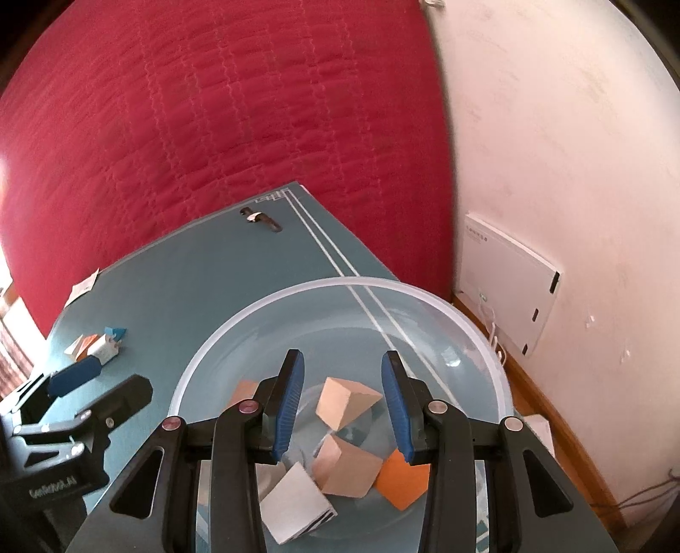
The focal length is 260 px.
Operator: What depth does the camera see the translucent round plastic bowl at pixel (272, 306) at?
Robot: 22.3 centimeters.
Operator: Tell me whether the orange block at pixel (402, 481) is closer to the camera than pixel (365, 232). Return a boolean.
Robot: True
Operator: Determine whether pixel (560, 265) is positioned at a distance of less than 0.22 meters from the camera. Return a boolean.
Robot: False
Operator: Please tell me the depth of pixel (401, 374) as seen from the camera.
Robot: 10.2 centimeters.
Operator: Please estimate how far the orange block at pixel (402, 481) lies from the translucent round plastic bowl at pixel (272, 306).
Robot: 17.0 centimeters.
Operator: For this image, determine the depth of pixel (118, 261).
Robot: 53.9 centimeters.
